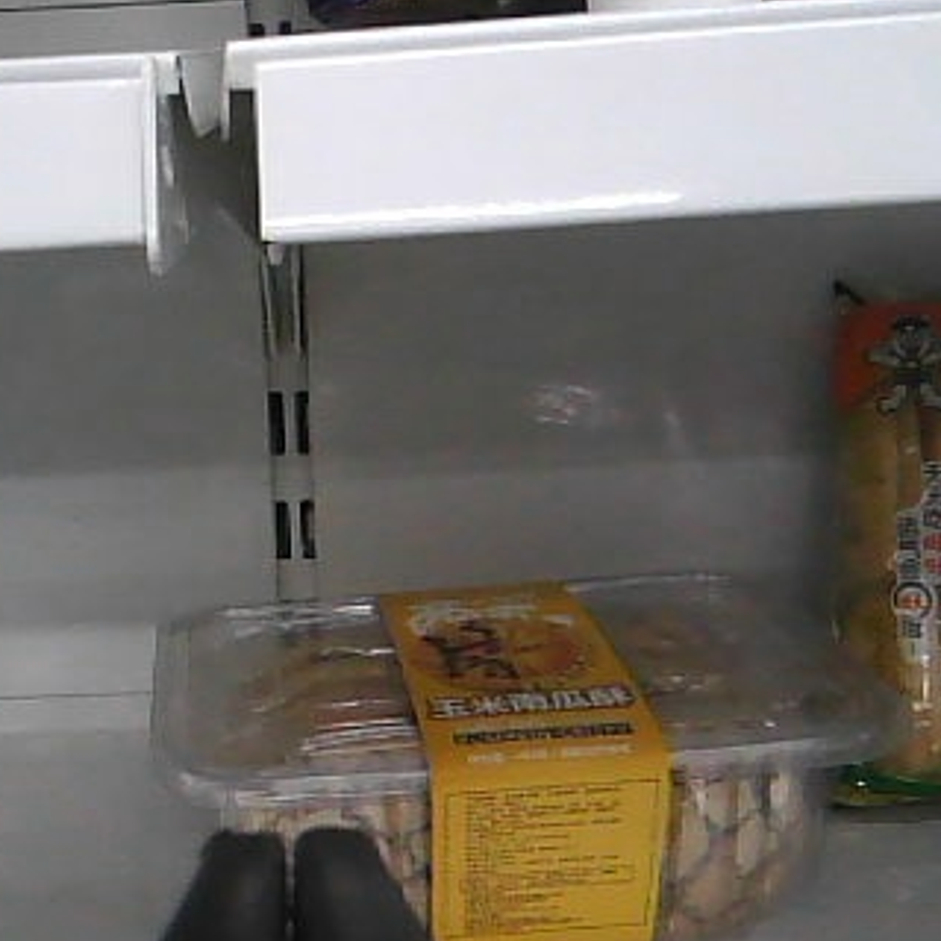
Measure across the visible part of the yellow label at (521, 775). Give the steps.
True size ≈ 7.1 cm
Edge pixels: (434, 790), (666, 752)
Apparent size = √((666 - 434)² + (790 - 752)²) = 235 px
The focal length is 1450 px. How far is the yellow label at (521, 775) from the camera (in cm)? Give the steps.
Depth = focal length × true size / apparent size = 1450 × 7.1 / 235 = 43.8 cm
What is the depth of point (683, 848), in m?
0.457
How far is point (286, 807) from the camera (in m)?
0.454
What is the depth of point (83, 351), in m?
0.625
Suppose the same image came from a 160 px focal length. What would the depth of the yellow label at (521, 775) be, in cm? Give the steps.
Depth = focal length × true size / apparent size = 160 × 7.1 / 235 = 4.8 cm
